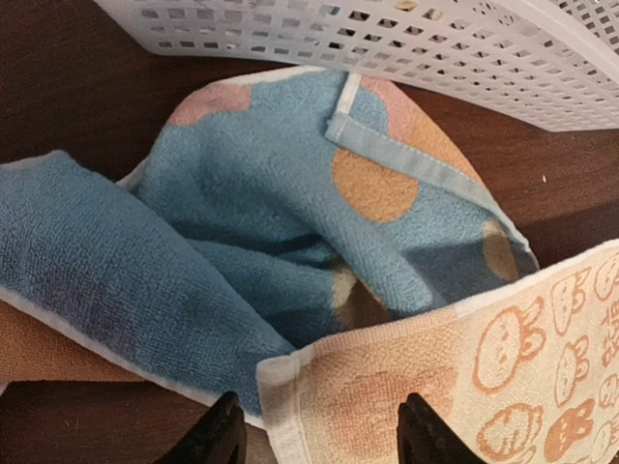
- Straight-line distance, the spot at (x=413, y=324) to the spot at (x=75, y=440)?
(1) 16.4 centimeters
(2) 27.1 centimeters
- 1
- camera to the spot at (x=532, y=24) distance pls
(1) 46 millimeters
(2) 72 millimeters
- 2
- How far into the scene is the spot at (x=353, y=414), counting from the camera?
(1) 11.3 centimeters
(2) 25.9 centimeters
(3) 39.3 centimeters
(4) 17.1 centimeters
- 1
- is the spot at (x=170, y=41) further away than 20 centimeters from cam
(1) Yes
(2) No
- 2
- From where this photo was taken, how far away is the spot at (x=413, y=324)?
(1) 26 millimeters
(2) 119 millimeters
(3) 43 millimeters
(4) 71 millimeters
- 2
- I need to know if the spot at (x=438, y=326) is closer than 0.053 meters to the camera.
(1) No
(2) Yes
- 1
